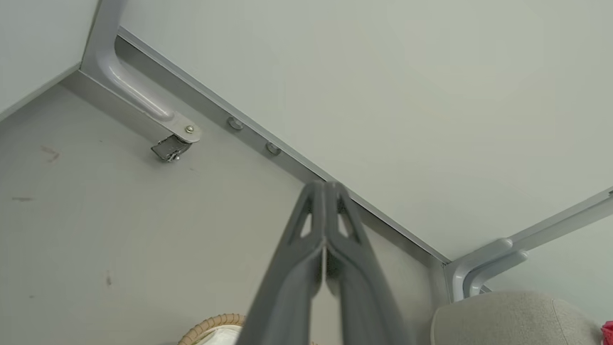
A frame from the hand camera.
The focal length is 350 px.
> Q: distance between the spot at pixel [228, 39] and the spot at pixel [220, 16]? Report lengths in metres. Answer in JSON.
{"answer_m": 0.040}
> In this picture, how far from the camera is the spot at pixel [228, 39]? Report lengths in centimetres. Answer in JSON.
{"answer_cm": 60.9}
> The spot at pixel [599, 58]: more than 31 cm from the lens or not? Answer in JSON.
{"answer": true}
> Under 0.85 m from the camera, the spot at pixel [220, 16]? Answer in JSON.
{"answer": true}
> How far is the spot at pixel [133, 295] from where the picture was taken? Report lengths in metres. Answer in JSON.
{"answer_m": 0.480}
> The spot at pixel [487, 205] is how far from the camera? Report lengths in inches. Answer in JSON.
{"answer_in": 30.2}
